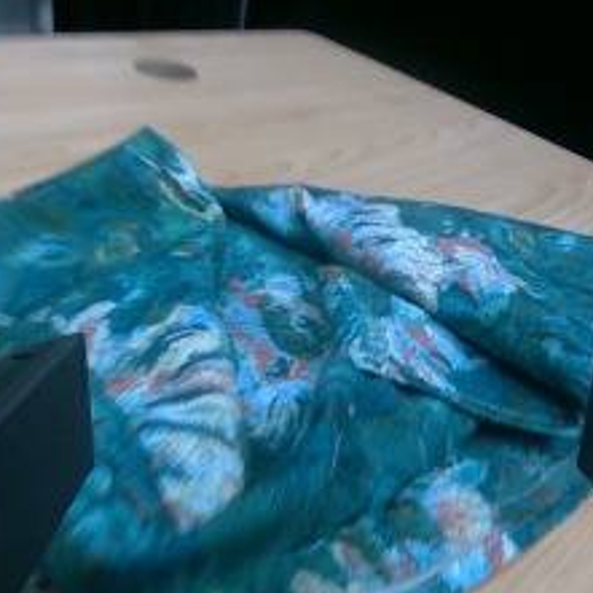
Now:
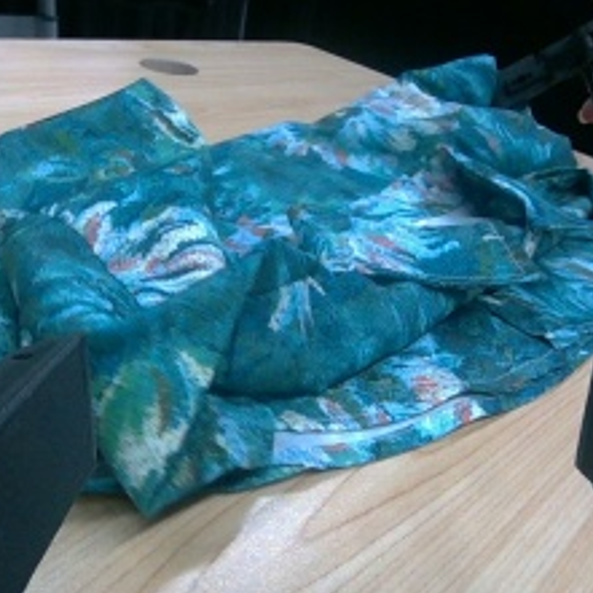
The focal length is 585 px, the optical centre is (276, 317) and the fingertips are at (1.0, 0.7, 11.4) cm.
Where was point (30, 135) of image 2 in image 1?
[18, 209]
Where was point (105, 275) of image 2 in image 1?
[103, 399]
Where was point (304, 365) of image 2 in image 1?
[318, 511]
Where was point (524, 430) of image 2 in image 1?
[558, 562]
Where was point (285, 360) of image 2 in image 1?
[300, 510]
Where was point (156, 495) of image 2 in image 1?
out of view
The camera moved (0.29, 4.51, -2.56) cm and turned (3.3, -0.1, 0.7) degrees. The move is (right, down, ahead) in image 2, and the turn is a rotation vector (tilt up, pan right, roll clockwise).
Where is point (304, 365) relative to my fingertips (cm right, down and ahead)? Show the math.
Same point in image 1: (318, 511)
Lens distortion: small
Corrected for the turn = (318, 511) rotated by (-3.3, 0.1, -0.7) degrees = (323, 549)
Parallax in y = 549 - 365 = 184 px
Pixels from centre = 549 - 317 = 232 px
Depth = (focal length * move down - pixels from centre * move ahead) / parallax = (585 * 4.51 - 232 * (-2.56)) / 184 = (2638.35 - (-593.92)) / 184 = 3232.27 / 184 = 17.6 cm
Right of the camera = (x - centre x) * depth / focal length = (304 - 276) * 17.6 / 585 = 0.8 cm
Down from the camera = (y - centre y) * depth / focal length = (365 - 317) * 17.6 / 585 = 1.4 cm
From the fingertips = (right, down, depth) - fingertips = (0.8, 1.4, 17.6) - (1.0, 0.7, 11.4) = (-0.2, 0.7, 6.2) cm
If I closed now, would that point be between the fingertips? no
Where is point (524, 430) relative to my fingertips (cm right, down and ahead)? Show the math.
Same point in image 1: (558, 562)
Lens distortion: small
Corrected for the turn = (558, 562) rotated by (-3.3, 0.1, -0.7) degrees = (570, 599)
Parallax in y = 599 - 430 = 169 px
Pixels from centre = 599 - 317 = 282 px
Depth = (focal length * move down - pixels from centre * move ahead) / parallax = (585 * 4.51 - 282 * (-2.56)) / 169 = (2638.35 - (-721.92)) / 169 = 3360.27 / 169 = 19.9 cm
Right of the camera = (x - centre x) * depth / focal length = (524 - 276) * 19.9 / 585 = 8.4 cm
Down from the camera = (y - centre y) * depth / focal length = (430 - 317) * 19.9 / 585 = 3.8 cm
From the fingertips = (right, down, depth) - fingertips = (8.4, 3.8, 19.9) - (1.0, 0.7, 11.4) = (7.4, 3.1, 8.5) cm
If I closed now, would that point be between the fingertips? no
